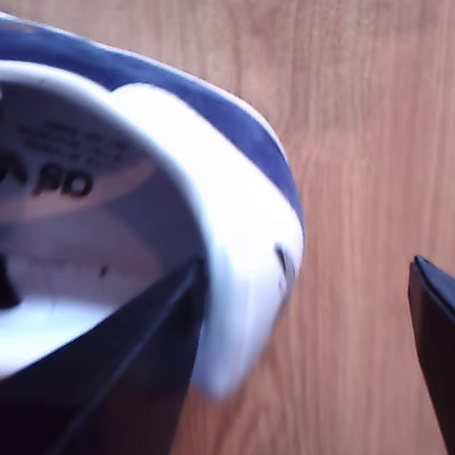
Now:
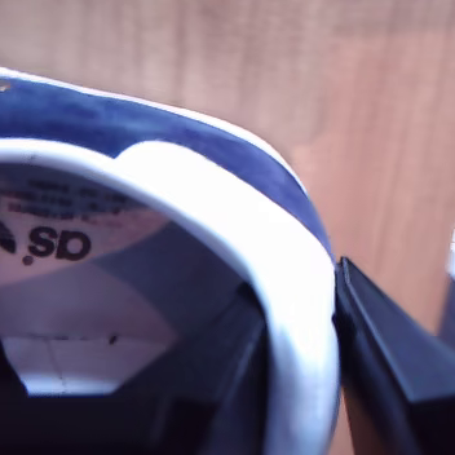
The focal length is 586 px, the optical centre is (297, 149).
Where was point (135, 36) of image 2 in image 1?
[198, 59]
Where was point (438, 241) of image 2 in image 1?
out of view
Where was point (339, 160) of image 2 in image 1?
[385, 153]
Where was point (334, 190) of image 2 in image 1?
[382, 180]
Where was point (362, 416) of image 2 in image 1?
on the gripper
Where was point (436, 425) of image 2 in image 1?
on the gripper
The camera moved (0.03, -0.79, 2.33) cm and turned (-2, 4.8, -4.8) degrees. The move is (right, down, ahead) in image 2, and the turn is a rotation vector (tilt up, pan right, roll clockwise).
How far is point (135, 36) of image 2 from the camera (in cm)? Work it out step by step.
In image 1: (198, 59)
Lens distortion: small
Without the rotation = (198, 59) rotated by (2, -4.8, 4.8) degrees = (155, 26)
Parallax in x = 155 - 135 = 20 px
Pixels from centre = 155 - 297 = -142 px
Depth = (focal length * move right - pixels from centre * move ahead) / parallax = (586 * 0.03 - (-142) * 2.33) / 20 = (17.58 - (-330.86)) / 20 = 348.44 / 20 = 17.4 cm
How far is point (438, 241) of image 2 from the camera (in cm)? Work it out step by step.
In image 1: out of view, so can't triangulate
Estimated depth: about 20.4 cm
